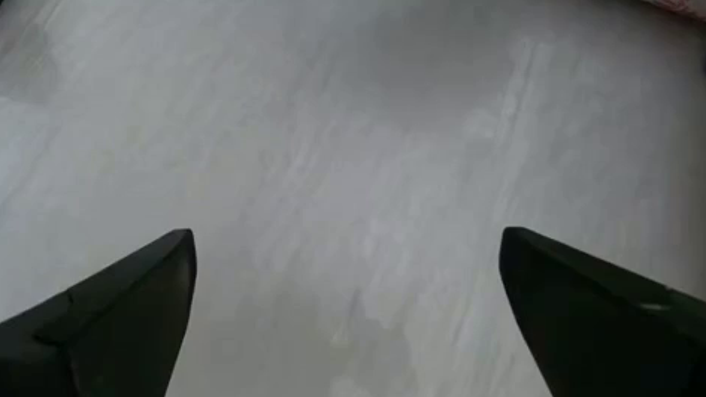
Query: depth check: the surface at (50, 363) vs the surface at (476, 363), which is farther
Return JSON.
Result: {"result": "surface at (476, 363)"}
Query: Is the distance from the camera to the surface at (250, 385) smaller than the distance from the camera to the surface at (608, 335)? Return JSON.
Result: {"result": false}
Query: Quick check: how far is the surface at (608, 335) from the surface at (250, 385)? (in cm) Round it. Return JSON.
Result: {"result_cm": 16}
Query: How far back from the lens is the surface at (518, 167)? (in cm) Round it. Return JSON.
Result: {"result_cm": 25}
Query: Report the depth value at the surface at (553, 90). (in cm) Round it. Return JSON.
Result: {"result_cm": 26}
